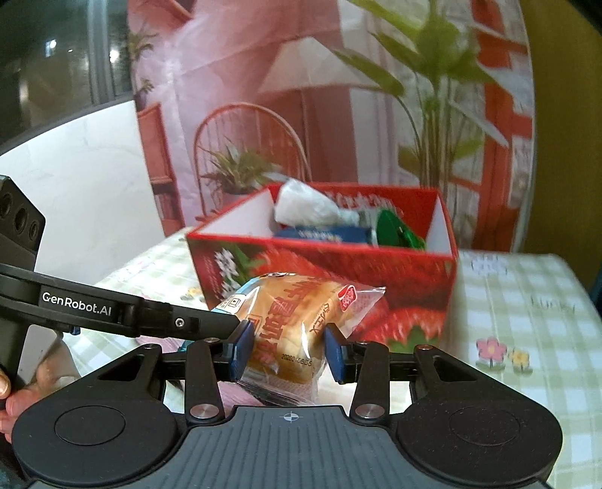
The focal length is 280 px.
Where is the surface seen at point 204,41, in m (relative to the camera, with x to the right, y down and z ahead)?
(-0.239, -0.639, 0.604)

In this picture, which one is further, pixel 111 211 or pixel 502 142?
pixel 111 211

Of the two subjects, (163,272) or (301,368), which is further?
(163,272)

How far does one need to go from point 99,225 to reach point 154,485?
133.9cm

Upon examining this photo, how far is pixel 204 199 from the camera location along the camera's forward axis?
2.927 ft

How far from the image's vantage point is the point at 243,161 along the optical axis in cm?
72.4

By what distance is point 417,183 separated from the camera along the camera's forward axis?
0.559 m

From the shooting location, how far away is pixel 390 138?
53.1 centimetres

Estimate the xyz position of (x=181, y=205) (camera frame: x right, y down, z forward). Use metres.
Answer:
(-0.395, -0.211, 0.985)

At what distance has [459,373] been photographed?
0.067 meters

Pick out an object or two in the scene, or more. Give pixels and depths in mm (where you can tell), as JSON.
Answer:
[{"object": "red strawberry-print box", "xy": [414, 286], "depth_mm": 239}, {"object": "green checked tablecloth", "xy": [527, 301]}, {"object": "printed room backdrop", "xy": [339, 113], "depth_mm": 545}]

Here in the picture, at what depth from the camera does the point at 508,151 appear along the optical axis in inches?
15.37

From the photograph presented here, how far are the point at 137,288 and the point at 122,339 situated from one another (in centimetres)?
15.8

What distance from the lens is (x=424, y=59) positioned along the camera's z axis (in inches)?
15.64

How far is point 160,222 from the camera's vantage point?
113.3 centimetres

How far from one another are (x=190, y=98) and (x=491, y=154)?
2.715 feet

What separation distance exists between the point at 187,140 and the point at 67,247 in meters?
0.754

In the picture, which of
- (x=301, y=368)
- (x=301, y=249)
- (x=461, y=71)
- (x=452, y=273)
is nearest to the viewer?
(x=301, y=368)
